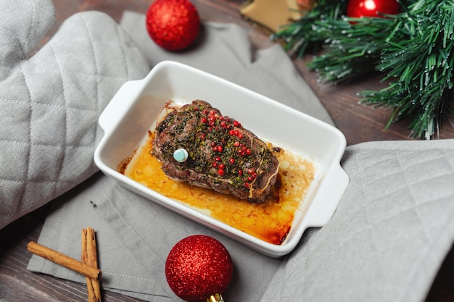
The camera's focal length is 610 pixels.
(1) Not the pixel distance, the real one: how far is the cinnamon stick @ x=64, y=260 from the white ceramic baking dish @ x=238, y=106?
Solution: 227 millimetres
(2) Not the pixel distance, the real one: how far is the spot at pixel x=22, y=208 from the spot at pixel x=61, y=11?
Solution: 248 millimetres
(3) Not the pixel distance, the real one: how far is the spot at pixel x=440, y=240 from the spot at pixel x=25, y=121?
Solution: 380 millimetres
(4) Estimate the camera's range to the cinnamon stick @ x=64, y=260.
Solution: 577 millimetres
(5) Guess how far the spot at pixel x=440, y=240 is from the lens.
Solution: 445 millimetres
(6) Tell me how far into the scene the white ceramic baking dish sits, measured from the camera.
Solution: 618 millimetres
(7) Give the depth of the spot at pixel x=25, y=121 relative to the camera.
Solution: 571 millimetres
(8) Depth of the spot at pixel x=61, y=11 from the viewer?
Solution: 701 millimetres
